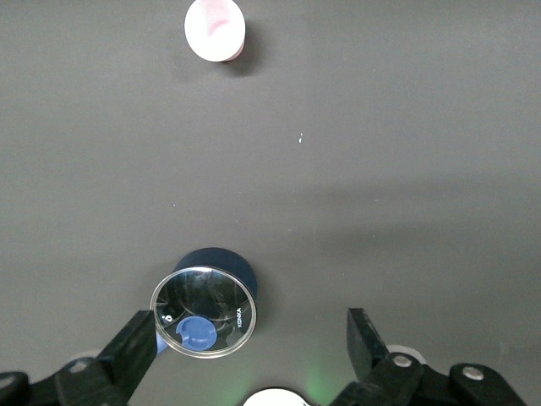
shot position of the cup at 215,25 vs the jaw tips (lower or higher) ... higher
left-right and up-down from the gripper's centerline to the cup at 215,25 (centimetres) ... 7.0 left / 28.4 up
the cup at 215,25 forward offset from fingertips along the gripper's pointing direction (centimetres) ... 30.7
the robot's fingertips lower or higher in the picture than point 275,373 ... higher
